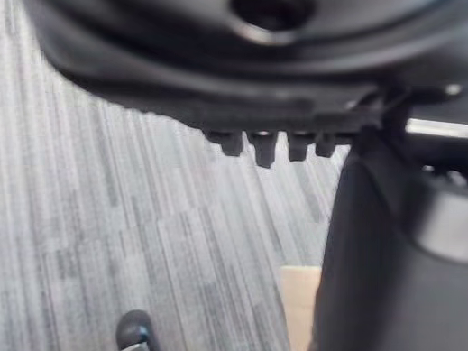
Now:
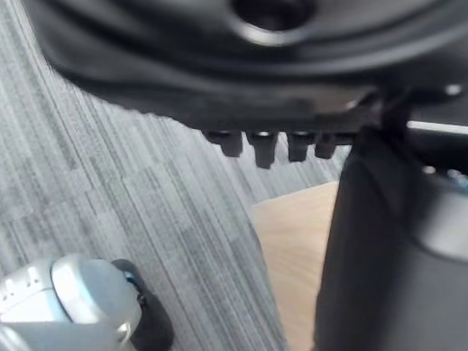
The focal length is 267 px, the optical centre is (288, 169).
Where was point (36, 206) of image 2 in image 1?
[71, 240]
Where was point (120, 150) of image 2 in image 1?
[161, 192]
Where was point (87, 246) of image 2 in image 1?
[110, 290]
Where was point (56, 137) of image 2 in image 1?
[105, 173]
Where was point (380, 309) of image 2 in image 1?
on the gripper
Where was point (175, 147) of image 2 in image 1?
[213, 194]
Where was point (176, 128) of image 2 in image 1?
[215, 171]
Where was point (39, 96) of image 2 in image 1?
[98, 132]
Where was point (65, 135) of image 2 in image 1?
[113, 172]
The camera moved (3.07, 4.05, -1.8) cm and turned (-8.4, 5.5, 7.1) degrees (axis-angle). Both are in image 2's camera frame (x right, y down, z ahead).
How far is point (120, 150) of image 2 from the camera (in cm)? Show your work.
In image 1: (161, 192)
Lens distortion: small
Without the rotation = (161, 192) rotated by (8.4, -5.5, -7.1) degrees = (131, 171)
Shift in y = 171 − 150 = 21 px
Pixels from centre = 171 − 169 = 2 px
Depth = (focal length × move down − pixels from centre × move ahead) / shift = (267 × 4.05 − 2 × (-1.8)) / 21 = (1081.35 − (-3.6)) / 21 = 1084.95 / 21 = 51.7 cm
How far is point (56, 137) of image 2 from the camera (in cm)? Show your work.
In image 1: (105, 173)
Lens distortion: small
Without the rotation = (105, 173) rotated by (8.4, -5.5, -7.1) degrees = (64, 159)
Shift in y = 159 − 137 = 22 px
Pixels from centre = 159 − 169 = -10 px
Depth = (focal length × move down − pixels from centre × move ahead) / shift = (267 × 4.05 − (-10) × (-1.8)) / 22 = (1081.35 − 18) / 22 = 1063.35 / 22 = 48.3 cm
